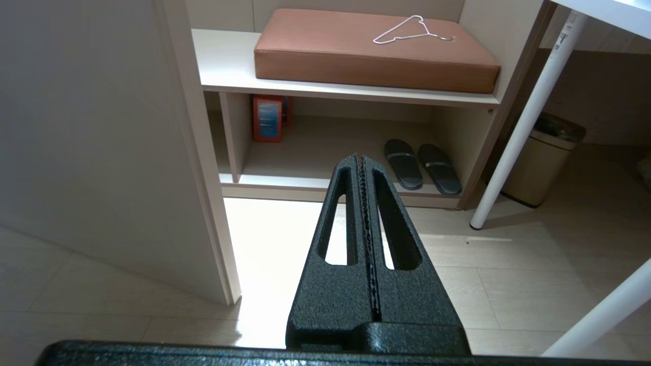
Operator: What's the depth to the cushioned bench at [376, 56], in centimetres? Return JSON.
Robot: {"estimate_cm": 88.8}
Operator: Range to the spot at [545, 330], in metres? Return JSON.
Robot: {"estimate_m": 0.835}
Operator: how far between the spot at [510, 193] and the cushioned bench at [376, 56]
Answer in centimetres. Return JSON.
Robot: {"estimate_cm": 73.4}
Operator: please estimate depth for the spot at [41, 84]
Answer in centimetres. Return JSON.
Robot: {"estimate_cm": 55.0}
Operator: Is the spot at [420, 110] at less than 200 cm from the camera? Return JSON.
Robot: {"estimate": true}
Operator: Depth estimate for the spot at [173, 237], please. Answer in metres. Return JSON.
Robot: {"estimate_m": 0.717}
